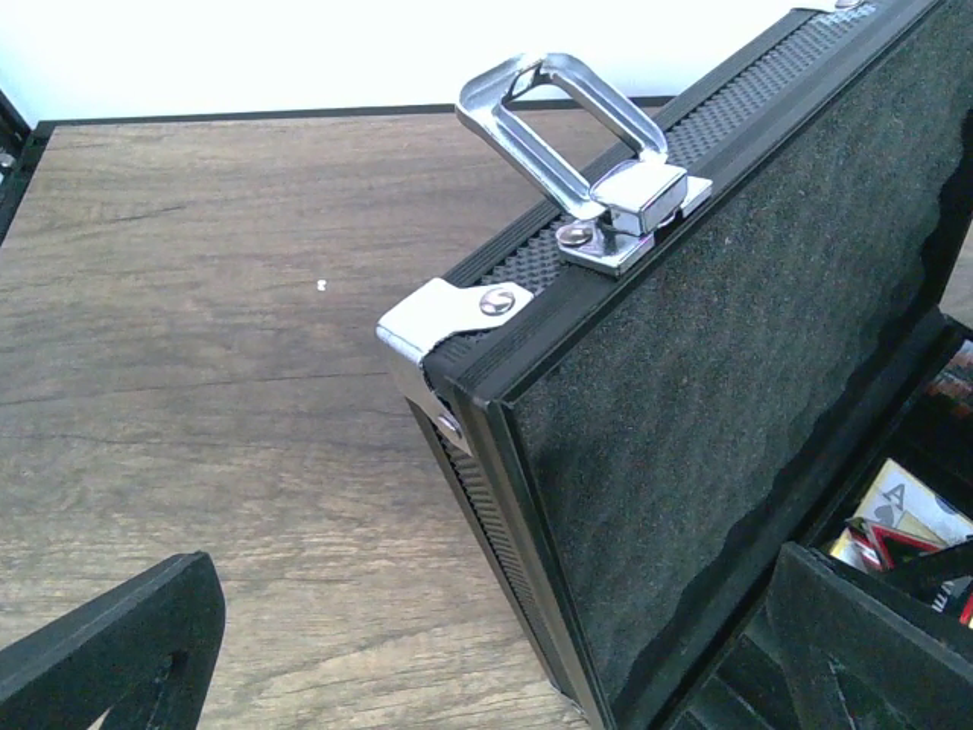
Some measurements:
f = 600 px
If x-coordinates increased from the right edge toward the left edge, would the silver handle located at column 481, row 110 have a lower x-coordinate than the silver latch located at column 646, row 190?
no

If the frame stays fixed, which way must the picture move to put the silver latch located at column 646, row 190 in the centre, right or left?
left

